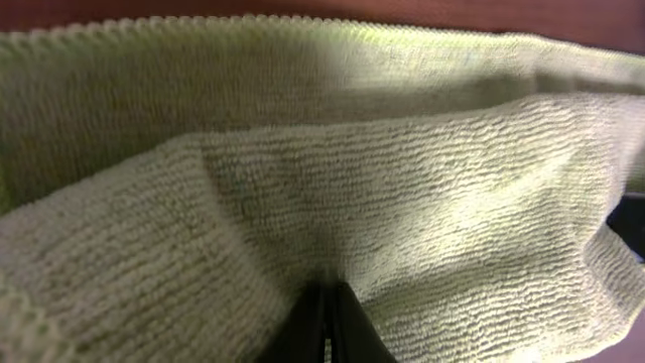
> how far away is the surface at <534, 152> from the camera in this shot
119 mm.
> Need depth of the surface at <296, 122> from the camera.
105 mm.
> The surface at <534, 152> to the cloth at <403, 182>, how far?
56 mm.
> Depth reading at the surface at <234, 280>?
81 mm.
